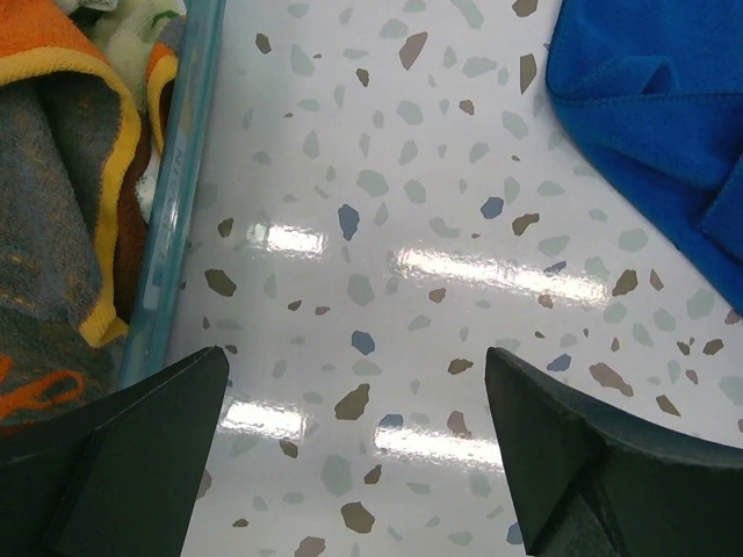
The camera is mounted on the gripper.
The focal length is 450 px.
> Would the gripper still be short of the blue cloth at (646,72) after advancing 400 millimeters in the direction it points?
Nope.
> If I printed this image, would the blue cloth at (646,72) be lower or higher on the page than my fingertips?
Higher.
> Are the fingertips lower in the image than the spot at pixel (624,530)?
Nope.
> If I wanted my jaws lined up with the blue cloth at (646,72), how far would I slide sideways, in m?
0.158 right
